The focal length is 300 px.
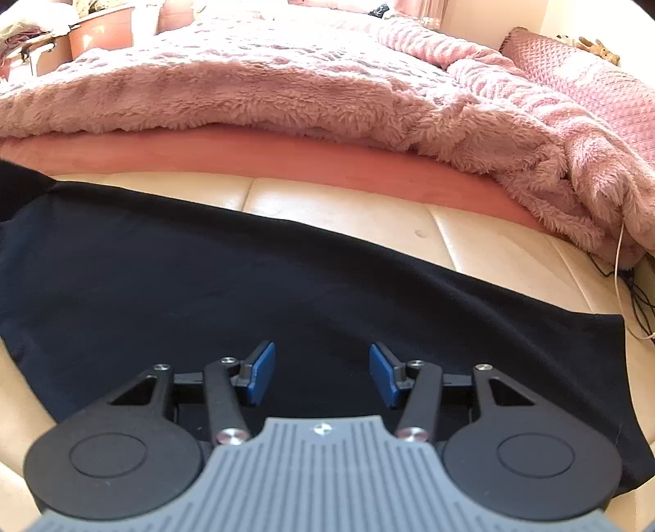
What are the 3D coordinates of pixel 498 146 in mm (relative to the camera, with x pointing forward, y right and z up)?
(347, 239, 179)

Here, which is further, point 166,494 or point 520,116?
point 520,116

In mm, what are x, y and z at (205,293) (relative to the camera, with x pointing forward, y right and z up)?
(194, -79, -11)

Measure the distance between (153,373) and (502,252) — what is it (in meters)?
0.327

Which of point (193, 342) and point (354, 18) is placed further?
point (354, 18)

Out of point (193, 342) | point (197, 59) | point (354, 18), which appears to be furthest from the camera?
point (354, 18)

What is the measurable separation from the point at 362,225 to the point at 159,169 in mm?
239

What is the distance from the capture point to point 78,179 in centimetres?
28.2

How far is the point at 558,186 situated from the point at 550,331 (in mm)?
254

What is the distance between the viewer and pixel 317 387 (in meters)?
0.163

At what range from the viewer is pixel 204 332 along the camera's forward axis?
0.175 metres

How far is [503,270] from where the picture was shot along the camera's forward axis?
274 millimetres

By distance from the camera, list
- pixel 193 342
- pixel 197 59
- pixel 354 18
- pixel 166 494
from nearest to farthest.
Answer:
1. pixel 166 494
2. pixel 193 342
3. pixel 197 59
4. pixel 354 18

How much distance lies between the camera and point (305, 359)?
0.173m

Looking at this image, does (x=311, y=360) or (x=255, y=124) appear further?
(x=255, y=124)

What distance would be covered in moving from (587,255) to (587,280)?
7.1 centimetres

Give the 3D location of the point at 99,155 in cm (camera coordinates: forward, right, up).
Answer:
(29.8, -29.4, 15.7)

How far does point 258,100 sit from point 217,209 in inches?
6.77

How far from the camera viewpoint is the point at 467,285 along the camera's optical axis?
8.81 inches

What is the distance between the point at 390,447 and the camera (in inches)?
2.08

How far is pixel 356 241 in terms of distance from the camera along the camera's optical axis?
234 millimetres

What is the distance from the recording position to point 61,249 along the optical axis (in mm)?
195

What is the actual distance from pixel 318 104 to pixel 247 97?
87mm
